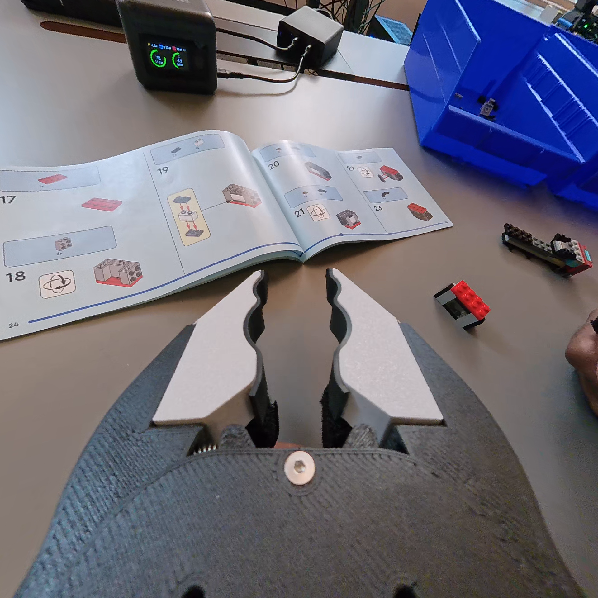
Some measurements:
Checking: how far is the lit screen at pixel (168,48) from my camera right now in meters? Tell me briefly.
Answer: It's about 0.225 metres away.
Checking: how far is the open instruction booklet at pixel (201,207) from my camera right now in meters? Tell me briefly.
Answer: It's about 0.177 metres away.
Checking: how far is pixel (535,84) from my camera right now in meters? Tell me briefly.
Answer: It's about 0.398 metres away.
Checking: how far is pixel (33,536) from my camera right now in meters? Tell me briefly.
Answer: It's about 0.103 metres away.
Checking: how far is pixel (306,219) from my camera right now in meters? Tell me briefly.
Answer: It's about 0.206 metres away.
